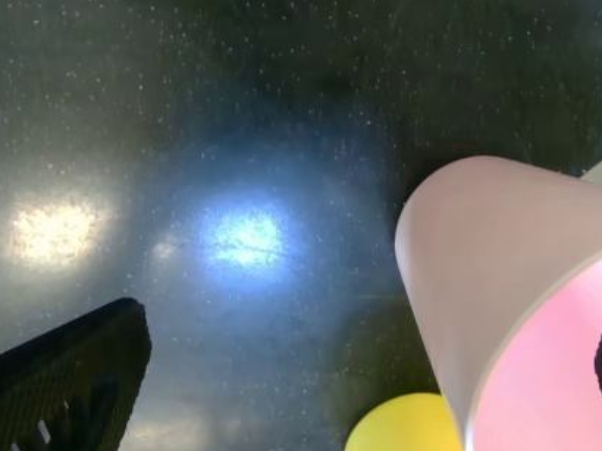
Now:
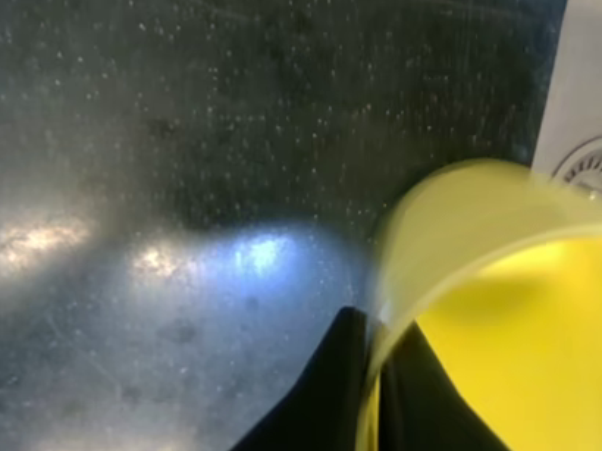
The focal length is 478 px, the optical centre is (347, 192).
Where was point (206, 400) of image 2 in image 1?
out of view
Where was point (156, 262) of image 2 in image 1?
out of view
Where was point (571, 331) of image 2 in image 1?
out of view
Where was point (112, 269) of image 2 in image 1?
out of view
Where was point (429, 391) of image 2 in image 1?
on the gripper
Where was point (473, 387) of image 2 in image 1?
out of view
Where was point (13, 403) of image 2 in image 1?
out of view
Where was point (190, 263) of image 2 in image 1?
out of view
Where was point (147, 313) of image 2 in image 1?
out of view
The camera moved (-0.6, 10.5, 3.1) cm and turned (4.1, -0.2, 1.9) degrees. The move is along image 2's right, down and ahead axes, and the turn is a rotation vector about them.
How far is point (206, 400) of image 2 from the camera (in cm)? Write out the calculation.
In image 1: out of view, so can't triangulate
Estimated depth ≈ 15.3 cm
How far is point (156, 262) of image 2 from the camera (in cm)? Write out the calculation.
In image 1: out of view, so can't triangulate
Estimated depth ≈ 13.8 cm
